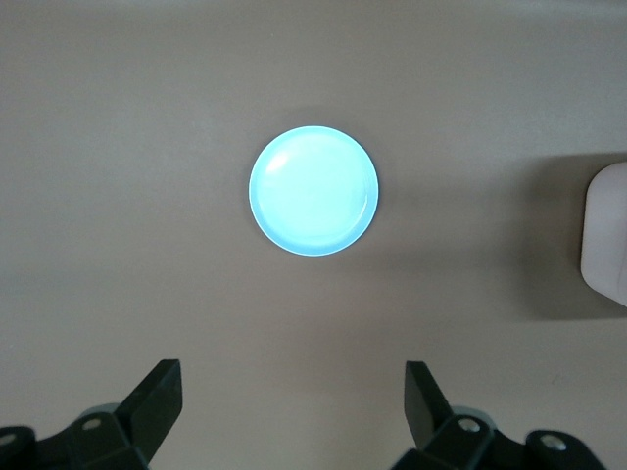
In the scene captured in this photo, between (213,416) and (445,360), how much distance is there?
39.3cm

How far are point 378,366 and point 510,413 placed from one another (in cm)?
24.0

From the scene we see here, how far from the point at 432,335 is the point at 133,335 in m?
0.48

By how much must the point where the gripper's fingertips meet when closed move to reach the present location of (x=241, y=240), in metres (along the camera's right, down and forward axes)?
(-0.104, -0.060, 0.414)

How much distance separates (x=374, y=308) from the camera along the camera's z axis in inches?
23.47

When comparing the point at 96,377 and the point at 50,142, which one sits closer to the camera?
the point at 50,142

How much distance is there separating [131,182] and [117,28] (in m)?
0.21

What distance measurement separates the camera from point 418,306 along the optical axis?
596 mm

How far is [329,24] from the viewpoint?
526mm

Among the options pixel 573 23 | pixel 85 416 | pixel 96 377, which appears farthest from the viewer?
pixel 96 377

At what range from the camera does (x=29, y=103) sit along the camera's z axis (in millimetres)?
543

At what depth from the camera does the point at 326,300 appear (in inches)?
23.37

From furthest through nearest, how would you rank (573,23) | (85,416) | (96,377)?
(96,377) > (573,23) > (85,416)

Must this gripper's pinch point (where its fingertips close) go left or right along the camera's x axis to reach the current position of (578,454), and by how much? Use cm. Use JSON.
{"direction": "right", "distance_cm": 7.4}

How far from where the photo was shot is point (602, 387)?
62.0 centimetres

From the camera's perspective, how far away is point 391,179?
0.56m

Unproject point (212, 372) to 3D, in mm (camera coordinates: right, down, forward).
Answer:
(-170, 217, 614)

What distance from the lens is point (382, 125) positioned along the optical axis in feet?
1.80

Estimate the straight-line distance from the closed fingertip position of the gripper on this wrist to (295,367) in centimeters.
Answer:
47.2

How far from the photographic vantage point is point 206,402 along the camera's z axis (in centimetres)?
62.4

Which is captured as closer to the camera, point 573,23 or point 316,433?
point 573,23

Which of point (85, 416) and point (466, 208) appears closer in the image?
point (85, 416)

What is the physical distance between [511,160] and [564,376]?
0.37 m

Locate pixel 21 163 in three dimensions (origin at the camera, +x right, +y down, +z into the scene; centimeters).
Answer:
(-43.8, -11.3, 55.8)

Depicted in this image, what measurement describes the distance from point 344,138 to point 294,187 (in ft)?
0.33

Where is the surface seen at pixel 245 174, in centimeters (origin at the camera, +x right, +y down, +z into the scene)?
(-10.5, -9.5, 56.1)

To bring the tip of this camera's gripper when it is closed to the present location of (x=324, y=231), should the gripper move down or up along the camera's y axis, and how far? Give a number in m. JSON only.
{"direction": "up", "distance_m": 0.074}
